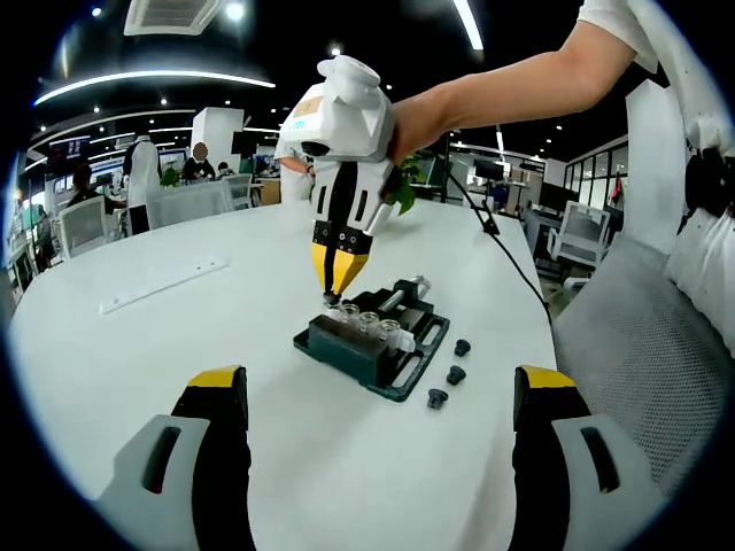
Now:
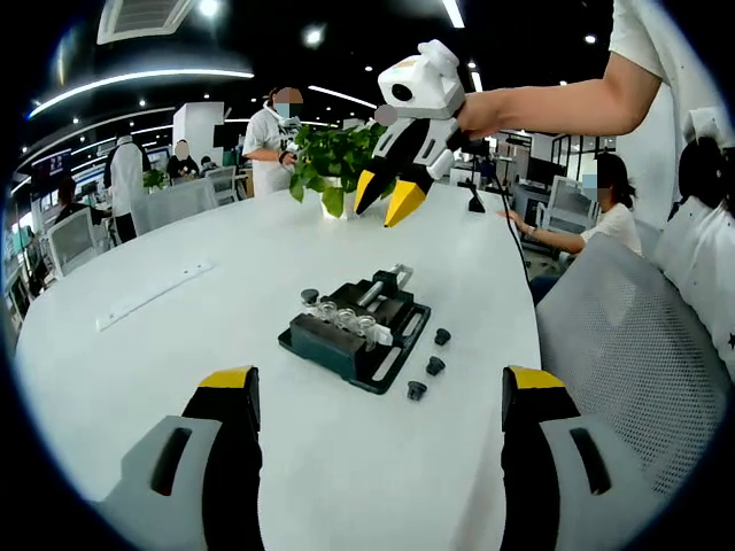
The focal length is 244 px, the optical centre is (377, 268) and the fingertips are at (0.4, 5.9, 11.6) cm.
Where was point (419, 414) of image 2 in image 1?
[438, 421]
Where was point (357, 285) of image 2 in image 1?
[376, 293]
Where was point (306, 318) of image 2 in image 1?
[326, 319]
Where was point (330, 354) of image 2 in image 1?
[349, 357]
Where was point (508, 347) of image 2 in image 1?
[525, 358]
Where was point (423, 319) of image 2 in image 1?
[442, 330]
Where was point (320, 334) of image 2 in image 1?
[341, 336]
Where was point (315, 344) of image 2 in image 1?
[334, 347]
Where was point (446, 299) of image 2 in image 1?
[465, 312]
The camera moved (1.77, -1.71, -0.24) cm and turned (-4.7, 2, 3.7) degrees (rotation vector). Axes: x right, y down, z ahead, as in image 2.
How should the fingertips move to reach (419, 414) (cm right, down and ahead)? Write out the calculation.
Same point in image 1: (438, 421)
Lens distortion: too large to triangulate
Estimated depth ≈ 19.0 cm
Right of the camera ≈ 3.8 cm
Down from the camera ≈ 13.2 cm
Offset = (right, down, depth) − fingertips = (3.8, 13.2, 19.0) − (0.4, 5.9, 11.6) = (3.4, 7.3, 7.4) cm
Between the fingers? no
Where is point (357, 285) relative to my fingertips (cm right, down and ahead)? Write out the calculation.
Same point in image 1: (376, 293)
Lens distortion: small
With the camera's turn undone = (376, 293) rotated by (4.7, -2, -3.7) degrees = (368, 273)
Shift in y = 273 − 285 = -12 px
Pixels from centre = 273 − 268 = 5 px
Depth = (focal length × move down − pixels from centre × move ahead) / shift = (244 × (-1.71) − 5 × (-0.24)) / (-12) = (-417.24 − (-1.2)) / (-12) = -416.04 / (-12) = 34.7 cm
Right of the camera = (x − centre x) × depth / focal length = (357 − 377) × 34.7 / 244 = -2.8 cm
Down from the camera = (y − centre y) × depth / focal length = (285 − 268) × 34.7 / 244 = 2.4 cm
Offset = (right, down, depth) − fingertips = (-2.8, 2.4, 34.7) − (0.4, 5.9, 11.6) = (-3.2, -3.5, 23.1) cm
Between the fingers? no
